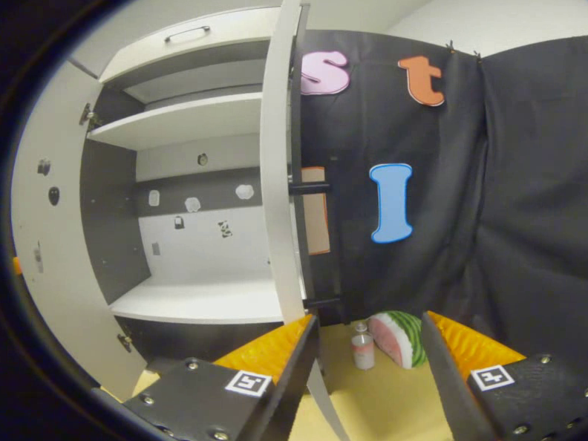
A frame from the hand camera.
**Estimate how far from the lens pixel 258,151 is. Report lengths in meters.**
0.536m

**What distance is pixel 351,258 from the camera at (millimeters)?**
646mm

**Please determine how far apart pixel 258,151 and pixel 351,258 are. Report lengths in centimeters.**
40.9cm

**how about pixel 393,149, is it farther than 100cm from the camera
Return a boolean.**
false

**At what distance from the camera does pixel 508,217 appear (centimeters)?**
46.9cm

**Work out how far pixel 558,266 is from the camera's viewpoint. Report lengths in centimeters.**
29.3cm

